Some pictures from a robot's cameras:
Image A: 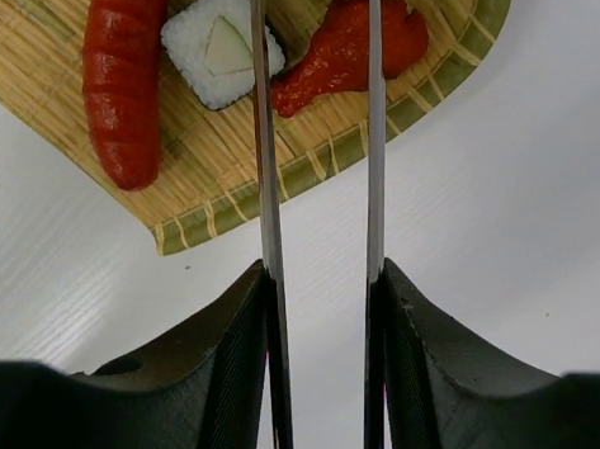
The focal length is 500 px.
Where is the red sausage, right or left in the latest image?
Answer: left
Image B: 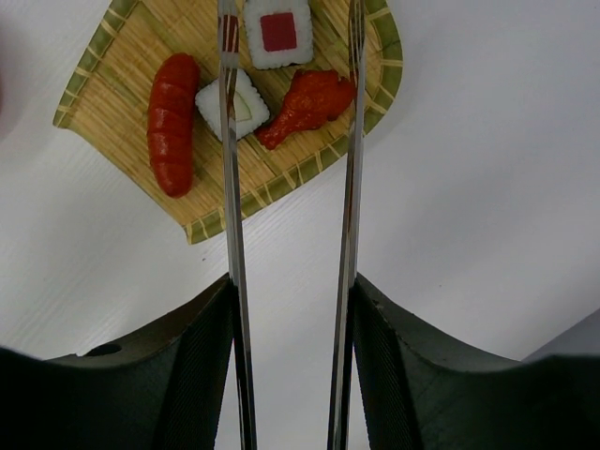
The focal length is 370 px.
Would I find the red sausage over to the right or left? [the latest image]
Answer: left
